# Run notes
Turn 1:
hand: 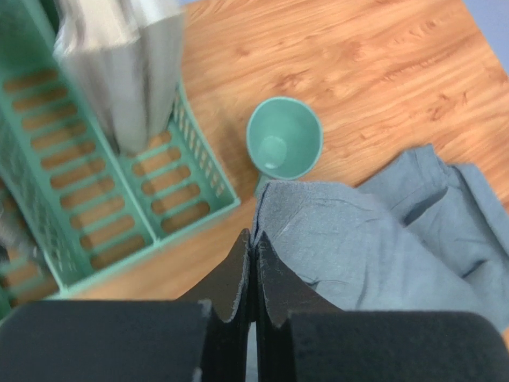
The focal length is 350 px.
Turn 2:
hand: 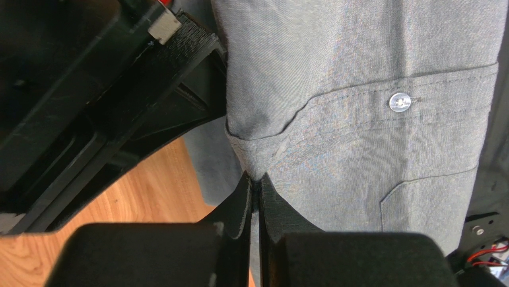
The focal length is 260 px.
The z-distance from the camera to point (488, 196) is 0.29 m.
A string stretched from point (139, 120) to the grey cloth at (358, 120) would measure 0.16 m.
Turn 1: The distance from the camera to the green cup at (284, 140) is 0.43 m.
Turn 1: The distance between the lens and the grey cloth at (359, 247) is 0.42 m.
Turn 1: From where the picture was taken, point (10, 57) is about 0.37 m away.
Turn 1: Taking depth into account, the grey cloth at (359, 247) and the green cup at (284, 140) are 0.16 m apart.
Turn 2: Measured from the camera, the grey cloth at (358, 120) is 0.19 m away.
